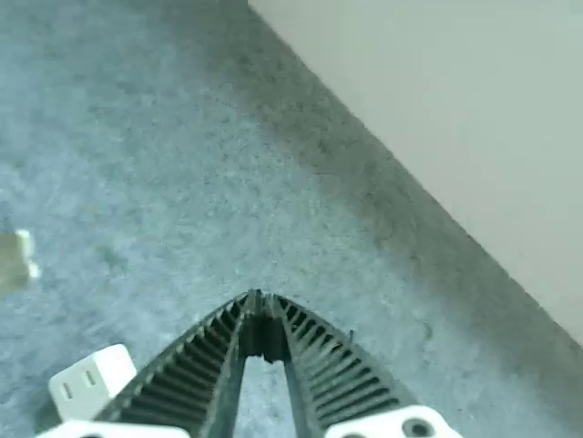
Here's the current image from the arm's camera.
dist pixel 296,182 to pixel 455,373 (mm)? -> about 194 mm
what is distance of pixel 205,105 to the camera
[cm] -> about 30.0 cm
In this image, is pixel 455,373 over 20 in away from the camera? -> nope
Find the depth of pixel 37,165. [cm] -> about 22.5 cm
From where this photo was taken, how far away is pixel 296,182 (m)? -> about 0.316 m
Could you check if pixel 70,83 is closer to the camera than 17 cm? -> nope
